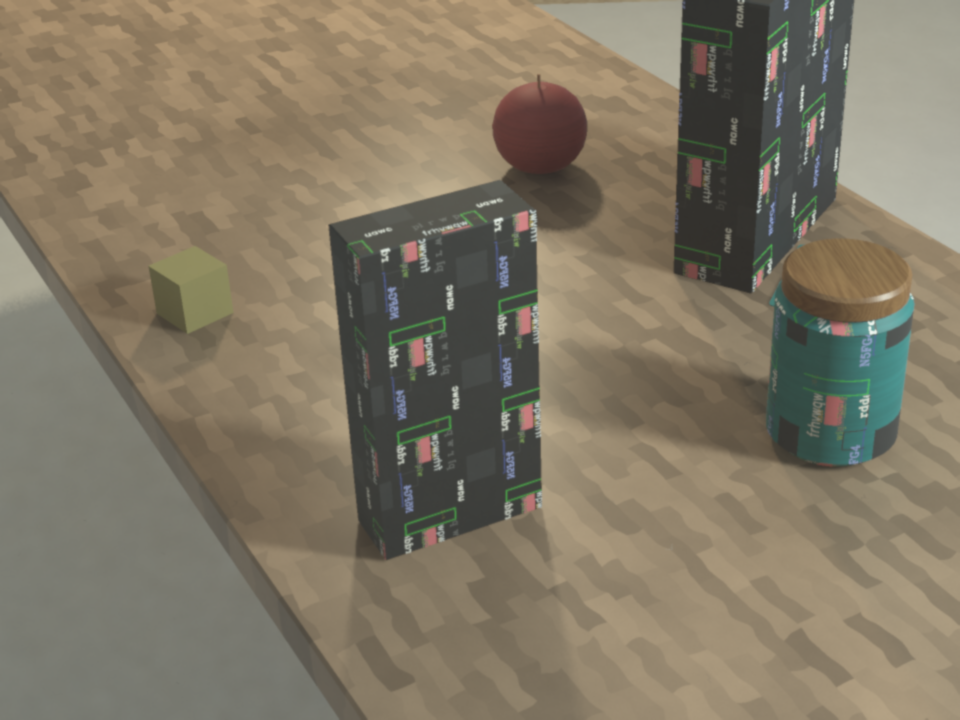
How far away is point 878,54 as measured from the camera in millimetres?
3010

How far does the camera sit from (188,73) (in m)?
1.407

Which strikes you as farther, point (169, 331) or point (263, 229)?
point (263, 229)

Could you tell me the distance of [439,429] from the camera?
82.1 cm

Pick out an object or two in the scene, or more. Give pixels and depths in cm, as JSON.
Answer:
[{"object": "jar", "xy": [839, 351], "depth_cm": 85.5}, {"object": "box", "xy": [440, 364], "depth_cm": 80.1}]

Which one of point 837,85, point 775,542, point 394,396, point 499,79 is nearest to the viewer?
point 394,396

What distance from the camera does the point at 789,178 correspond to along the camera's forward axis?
1066 mm

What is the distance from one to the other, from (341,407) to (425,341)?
0.193m

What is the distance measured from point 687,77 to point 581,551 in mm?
327

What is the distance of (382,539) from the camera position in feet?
2.767

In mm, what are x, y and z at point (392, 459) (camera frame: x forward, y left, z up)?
(817, 44, -50)

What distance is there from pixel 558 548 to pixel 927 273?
1.230 ft

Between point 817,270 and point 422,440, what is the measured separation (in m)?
0.234

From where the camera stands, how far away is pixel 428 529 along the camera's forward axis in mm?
851

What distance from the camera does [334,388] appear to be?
98.7 cm

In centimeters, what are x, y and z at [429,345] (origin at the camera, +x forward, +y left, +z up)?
(79.2, 2.5, 0.7)

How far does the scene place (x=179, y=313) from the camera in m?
1.043

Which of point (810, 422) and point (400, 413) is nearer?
point (400, 413)
